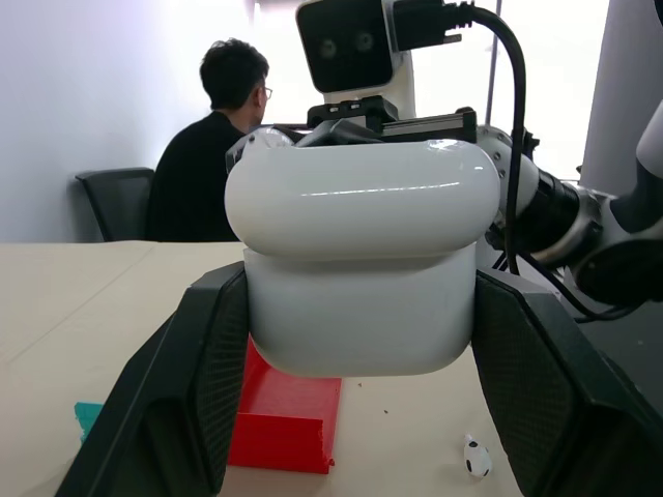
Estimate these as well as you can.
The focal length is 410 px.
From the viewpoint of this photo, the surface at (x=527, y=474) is 2.7 inches away.
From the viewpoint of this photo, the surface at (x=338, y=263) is 3.3 inches away.
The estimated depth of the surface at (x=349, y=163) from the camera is 3.1 inches.
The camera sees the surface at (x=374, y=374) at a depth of 3.6 inches.
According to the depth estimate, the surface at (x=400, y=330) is 3.4 inches from the camera.
